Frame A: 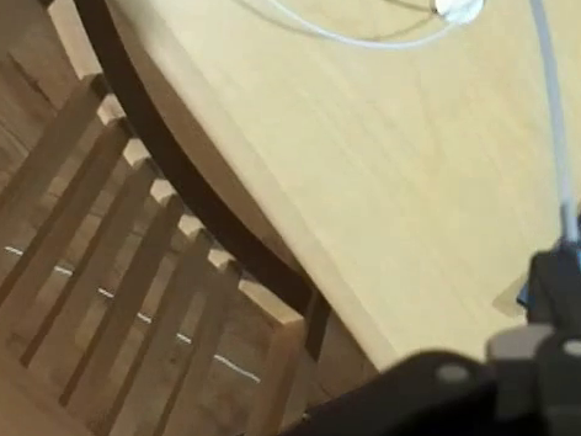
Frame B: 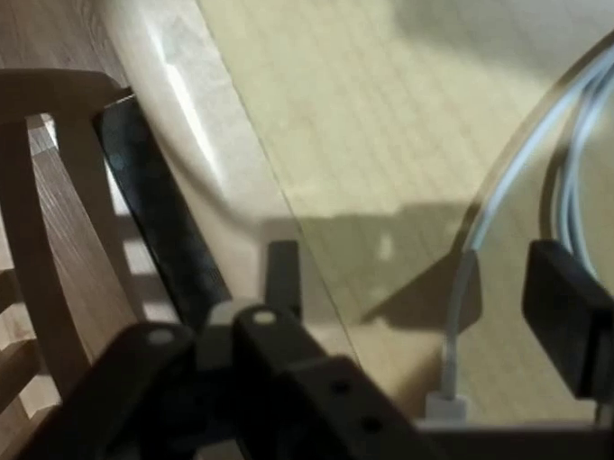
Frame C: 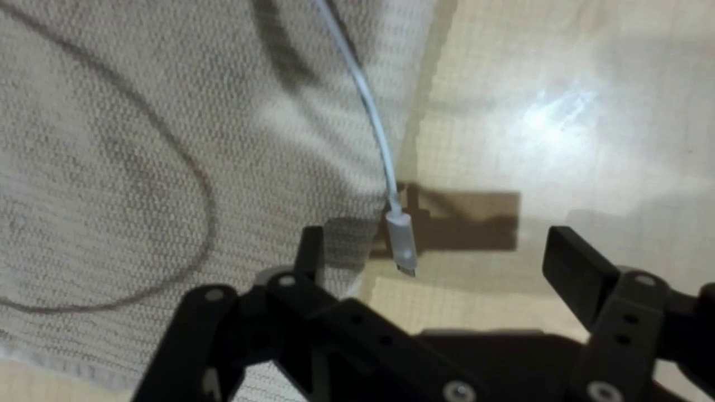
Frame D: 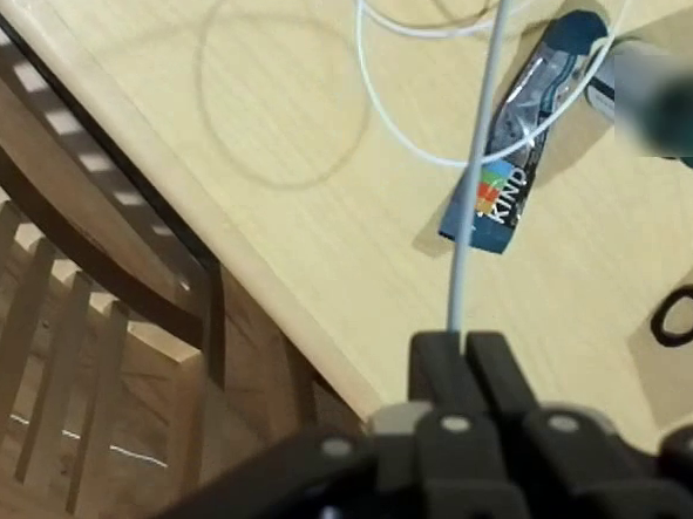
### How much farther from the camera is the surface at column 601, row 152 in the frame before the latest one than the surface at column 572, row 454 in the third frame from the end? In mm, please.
80 millimetres

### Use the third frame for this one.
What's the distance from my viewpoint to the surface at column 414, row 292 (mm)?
193 millimetres

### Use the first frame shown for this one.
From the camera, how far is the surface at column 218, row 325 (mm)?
864 millimetres

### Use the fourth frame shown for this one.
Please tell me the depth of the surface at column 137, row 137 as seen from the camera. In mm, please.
507 millimetres

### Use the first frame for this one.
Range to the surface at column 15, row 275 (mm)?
691 millimetres

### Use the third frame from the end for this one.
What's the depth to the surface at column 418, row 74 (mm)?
173 millimetres

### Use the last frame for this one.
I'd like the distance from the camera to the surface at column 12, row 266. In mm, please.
726 millimetres

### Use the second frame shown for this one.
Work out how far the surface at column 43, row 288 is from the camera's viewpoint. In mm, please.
414 millimetres

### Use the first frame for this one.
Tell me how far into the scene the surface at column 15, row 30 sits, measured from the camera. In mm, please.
689 millimetres

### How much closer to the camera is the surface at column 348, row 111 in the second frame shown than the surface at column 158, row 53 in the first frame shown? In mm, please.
384 millimetres

